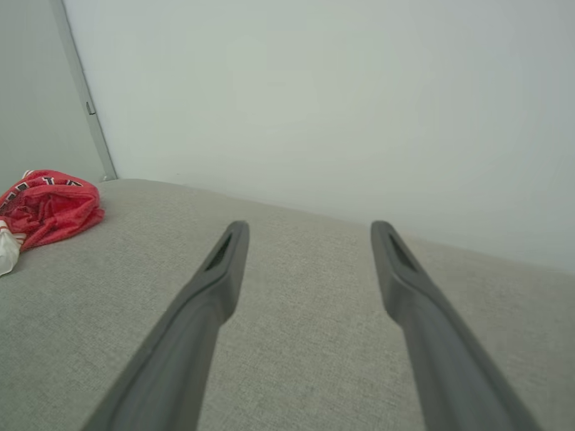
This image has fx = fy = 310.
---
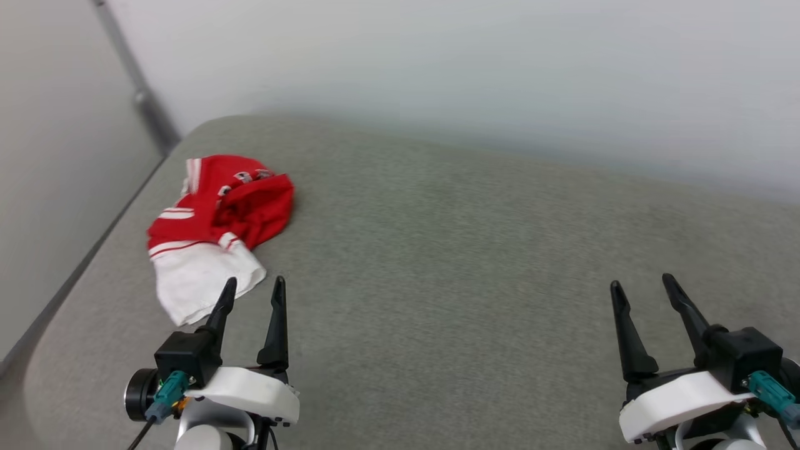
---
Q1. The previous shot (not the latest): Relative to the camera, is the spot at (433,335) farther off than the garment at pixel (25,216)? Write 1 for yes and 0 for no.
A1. 0

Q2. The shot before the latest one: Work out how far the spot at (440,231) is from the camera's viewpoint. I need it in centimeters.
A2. 57.9

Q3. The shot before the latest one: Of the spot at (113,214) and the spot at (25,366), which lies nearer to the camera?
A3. spot at (25,366)

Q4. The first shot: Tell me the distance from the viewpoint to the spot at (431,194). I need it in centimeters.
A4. 55.7

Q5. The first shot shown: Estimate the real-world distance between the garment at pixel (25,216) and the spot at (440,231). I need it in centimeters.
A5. 67.7

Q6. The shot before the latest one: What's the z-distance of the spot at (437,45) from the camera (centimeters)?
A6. 45.9

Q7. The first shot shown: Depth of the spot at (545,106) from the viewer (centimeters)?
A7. 42.3

